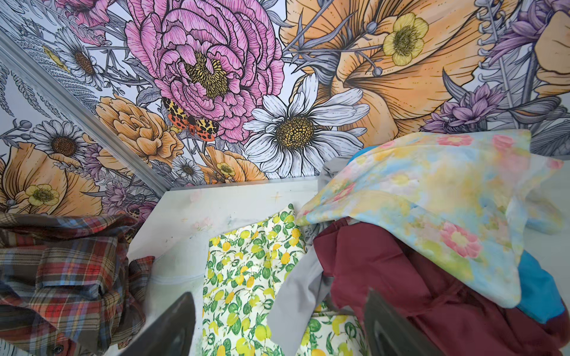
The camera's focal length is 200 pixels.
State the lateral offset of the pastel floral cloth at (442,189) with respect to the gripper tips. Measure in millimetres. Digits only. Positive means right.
+223
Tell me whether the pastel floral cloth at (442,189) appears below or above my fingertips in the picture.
above
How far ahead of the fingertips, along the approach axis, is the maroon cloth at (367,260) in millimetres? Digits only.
127
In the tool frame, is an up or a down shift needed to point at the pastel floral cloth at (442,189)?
down
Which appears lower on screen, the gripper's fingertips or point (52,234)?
the gripper's fingertips
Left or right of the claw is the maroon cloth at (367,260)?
right
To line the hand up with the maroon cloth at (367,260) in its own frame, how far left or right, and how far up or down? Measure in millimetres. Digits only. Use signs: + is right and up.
[+115, -105]
